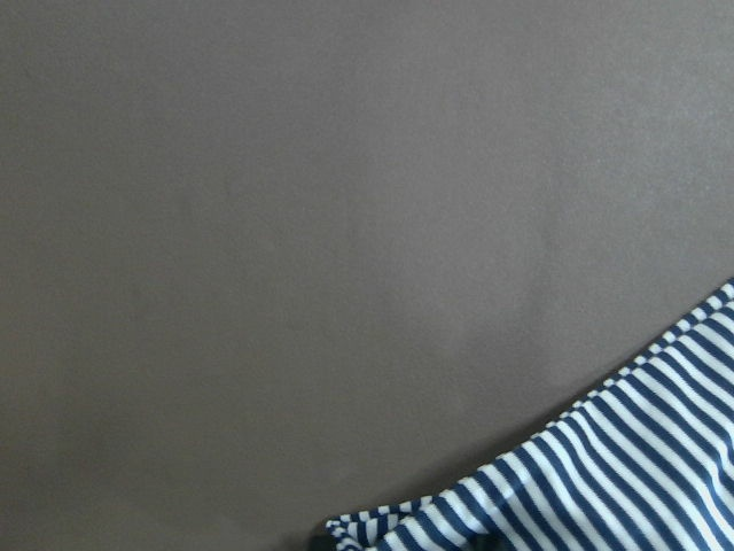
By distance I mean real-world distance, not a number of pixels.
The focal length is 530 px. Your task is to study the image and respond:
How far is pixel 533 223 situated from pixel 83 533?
0.17m

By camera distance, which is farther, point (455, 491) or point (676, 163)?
point (676, 163)

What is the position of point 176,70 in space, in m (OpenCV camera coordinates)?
(-0.059, -0.064, 0.165)

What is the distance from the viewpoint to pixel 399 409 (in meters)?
0.16

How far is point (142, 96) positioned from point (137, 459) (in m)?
0.11

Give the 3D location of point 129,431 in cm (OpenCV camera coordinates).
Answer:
(-7.1, 4.5, 15.8)

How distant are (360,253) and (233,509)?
0.281ft

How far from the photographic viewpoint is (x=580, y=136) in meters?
0.17

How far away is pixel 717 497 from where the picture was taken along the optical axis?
0.505 ft

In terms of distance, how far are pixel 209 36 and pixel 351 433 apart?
0.13m

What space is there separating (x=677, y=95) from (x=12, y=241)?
213mm

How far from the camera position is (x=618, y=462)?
0.16 meters

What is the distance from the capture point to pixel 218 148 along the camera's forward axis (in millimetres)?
164

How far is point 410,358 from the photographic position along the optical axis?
0.537 feet

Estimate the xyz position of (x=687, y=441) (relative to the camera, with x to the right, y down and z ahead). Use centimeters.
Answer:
(9.4, 4.8, 15.7)

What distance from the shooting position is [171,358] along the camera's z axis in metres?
0.16

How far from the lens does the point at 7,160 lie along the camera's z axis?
6.34 inches

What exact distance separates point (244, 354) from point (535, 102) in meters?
0.12

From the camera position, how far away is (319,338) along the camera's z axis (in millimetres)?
163

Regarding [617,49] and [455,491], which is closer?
[455,491]
